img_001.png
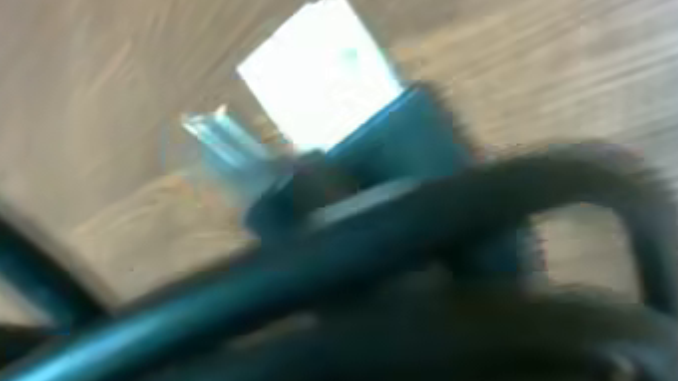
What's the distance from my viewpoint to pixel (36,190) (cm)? roughly 66.4 cm
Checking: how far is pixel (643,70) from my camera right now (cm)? roughly 21.8 cm
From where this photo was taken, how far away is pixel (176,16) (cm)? roughly 45.3 cm
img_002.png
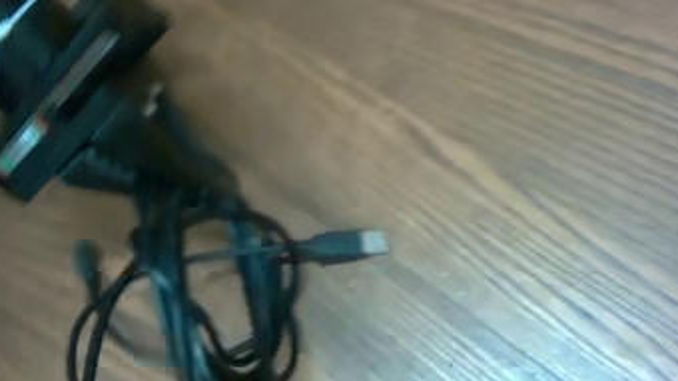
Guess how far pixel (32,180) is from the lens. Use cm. roughly 27.1 cm
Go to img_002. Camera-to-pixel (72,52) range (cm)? roughly 25.1 cm
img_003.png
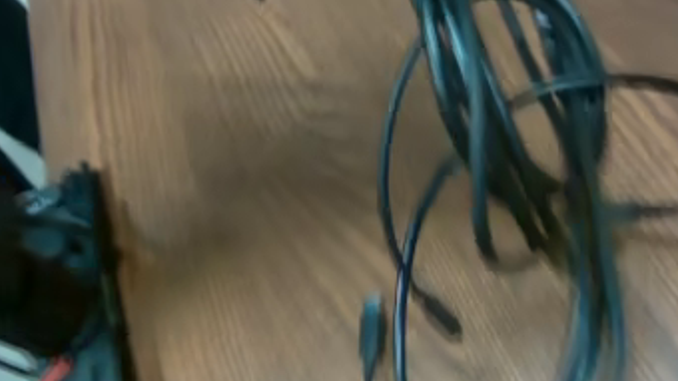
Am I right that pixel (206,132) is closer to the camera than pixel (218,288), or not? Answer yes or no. no
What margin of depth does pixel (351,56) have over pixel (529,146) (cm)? roughly 10.4 cm
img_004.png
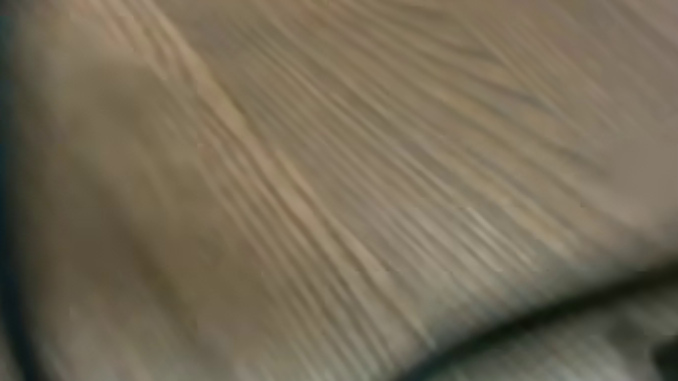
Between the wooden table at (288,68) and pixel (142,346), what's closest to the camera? pixel (142,346)
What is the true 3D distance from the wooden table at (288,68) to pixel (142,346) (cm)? roughly 14.9 cm
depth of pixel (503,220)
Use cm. roughly 28.8 cm
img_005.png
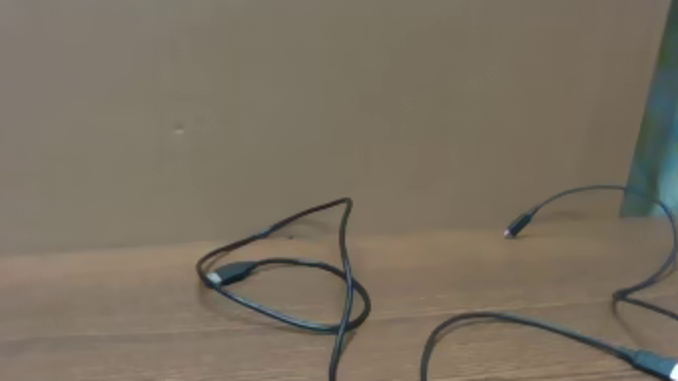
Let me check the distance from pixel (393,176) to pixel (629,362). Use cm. roughly 27.9 cm
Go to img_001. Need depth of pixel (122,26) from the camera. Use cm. roughly 52.1 cm
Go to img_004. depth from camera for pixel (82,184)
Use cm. roughly 27.7 cm
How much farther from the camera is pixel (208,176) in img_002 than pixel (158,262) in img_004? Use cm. 4.6 cm
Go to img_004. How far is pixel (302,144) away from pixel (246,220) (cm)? roughly 4.6 cm
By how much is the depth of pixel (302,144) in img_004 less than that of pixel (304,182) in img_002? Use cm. 7.1 cm
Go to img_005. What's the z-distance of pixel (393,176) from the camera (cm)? roughly 64.5 cm
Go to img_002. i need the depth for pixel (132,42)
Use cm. roughly 27.1 cm
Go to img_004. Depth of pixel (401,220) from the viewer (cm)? roughly 28.3 cm
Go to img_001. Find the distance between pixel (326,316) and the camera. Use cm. roughly 6.6 cm
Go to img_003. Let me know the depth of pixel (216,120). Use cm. roughly 53.0 cm
